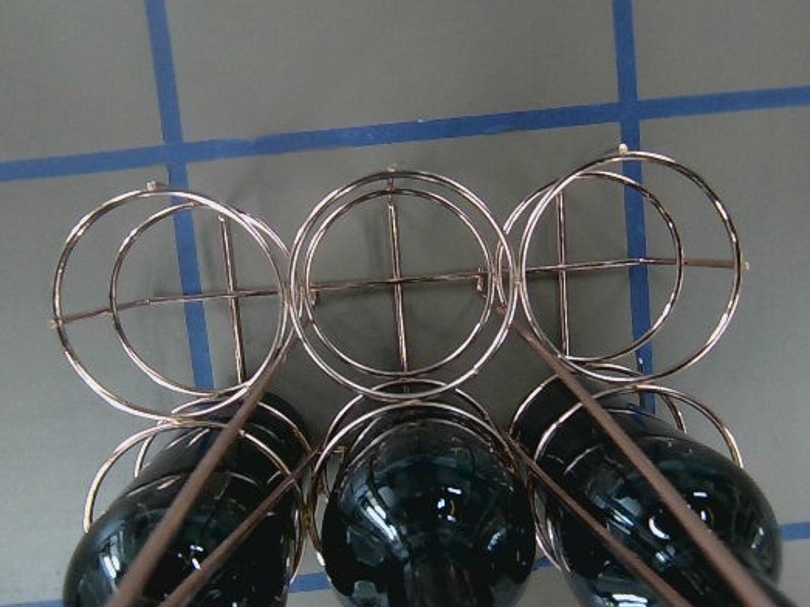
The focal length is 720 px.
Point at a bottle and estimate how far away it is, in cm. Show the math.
Position in the image: (426, 522)
Edge pixels: (341, 595), (527, 502)
Size in pixels = sqrt((527 - 341)**2 + (595 - 502)**2) = 208 px
Actual size ~ 6.8 cm
Depth = focal length * actual size / size in pixels = 720 * 6.8 / 208 = 23.5 cm
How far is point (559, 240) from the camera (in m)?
0.380
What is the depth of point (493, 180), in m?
0.376
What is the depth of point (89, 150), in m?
0.370
